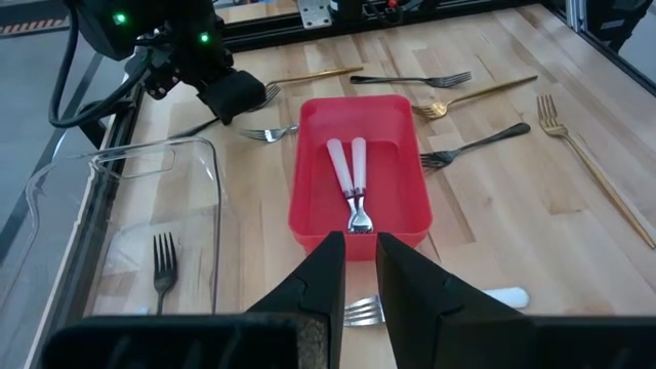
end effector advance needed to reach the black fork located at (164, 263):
20.1 centimetres
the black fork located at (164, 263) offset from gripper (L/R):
left 18.5 centimetres
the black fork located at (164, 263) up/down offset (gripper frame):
down 13.8 centimetres
